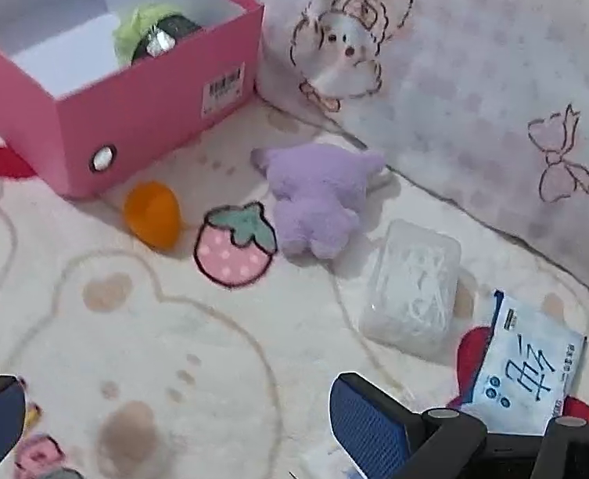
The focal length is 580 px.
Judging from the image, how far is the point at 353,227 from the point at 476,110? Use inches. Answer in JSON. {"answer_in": 5.6}
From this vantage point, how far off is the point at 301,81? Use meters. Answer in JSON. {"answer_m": 0.515}
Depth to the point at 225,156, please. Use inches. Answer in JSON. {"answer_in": 18.9}
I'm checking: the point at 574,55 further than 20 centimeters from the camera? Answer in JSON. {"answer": true}
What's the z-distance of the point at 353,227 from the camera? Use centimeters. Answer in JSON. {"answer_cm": 42.6}
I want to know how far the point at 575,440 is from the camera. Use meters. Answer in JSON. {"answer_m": 0.085}
